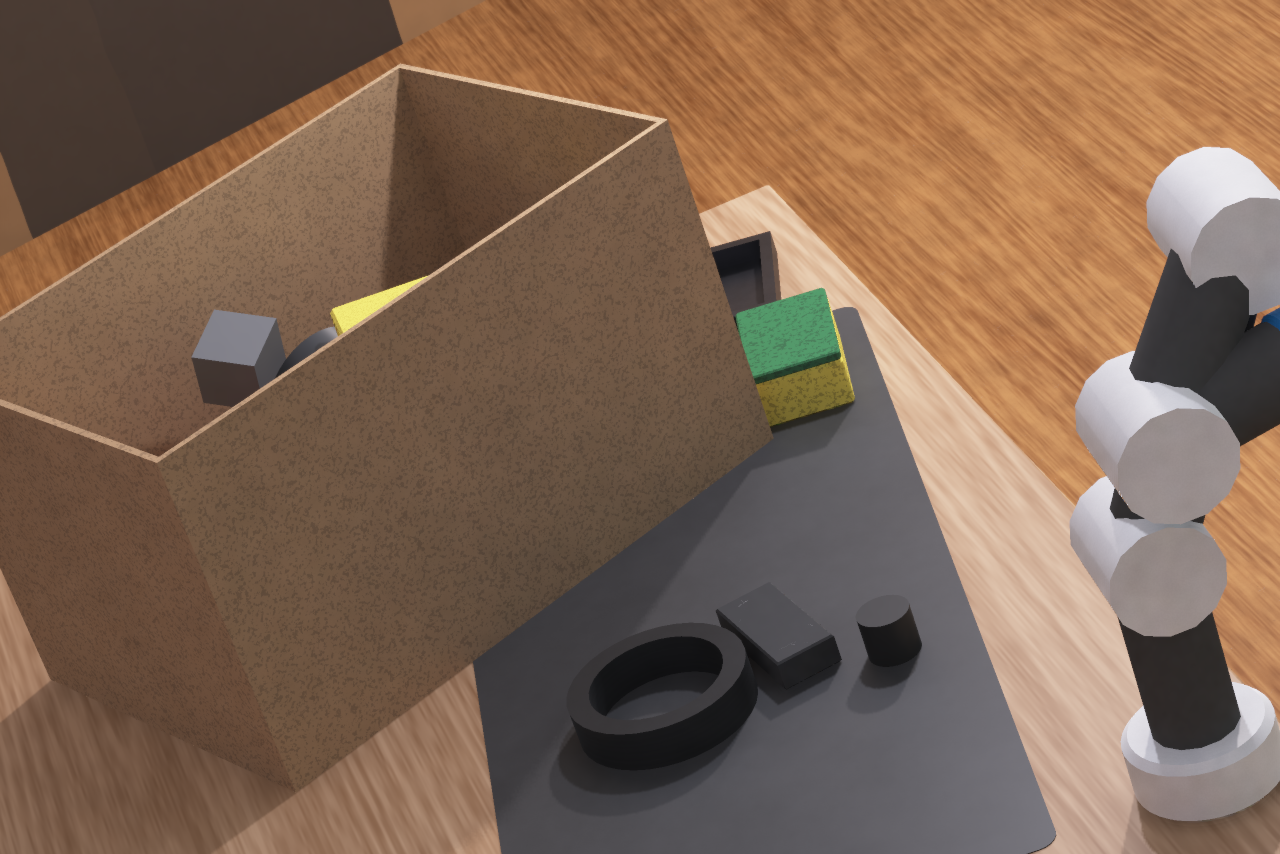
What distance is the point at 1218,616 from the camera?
3.343 metres

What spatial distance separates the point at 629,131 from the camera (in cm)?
227.6

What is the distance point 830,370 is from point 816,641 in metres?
0.282

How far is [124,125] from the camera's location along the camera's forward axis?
485.4 cm

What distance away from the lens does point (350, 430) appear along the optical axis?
2144 millimetres

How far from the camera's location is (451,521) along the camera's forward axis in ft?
7.226

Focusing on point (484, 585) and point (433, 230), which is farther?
point (433, 230)

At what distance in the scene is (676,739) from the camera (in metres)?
2.072

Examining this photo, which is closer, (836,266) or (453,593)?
(453,593)

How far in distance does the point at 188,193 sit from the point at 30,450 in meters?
2.648

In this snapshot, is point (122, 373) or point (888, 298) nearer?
point (122, 373)

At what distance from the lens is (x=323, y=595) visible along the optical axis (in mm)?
2155

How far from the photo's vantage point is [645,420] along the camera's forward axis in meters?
2.281

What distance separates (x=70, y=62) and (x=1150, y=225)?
3.139 meters

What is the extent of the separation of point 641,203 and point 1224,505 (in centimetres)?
136.4

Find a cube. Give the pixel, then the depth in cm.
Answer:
(237, 356), 230.8 cm

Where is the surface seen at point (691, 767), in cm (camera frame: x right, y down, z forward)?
(2.7, 18.0, 207.2)

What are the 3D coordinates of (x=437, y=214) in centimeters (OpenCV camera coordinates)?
(-12.8, -13.5, 247.7)

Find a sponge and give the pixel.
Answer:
(796, 356)
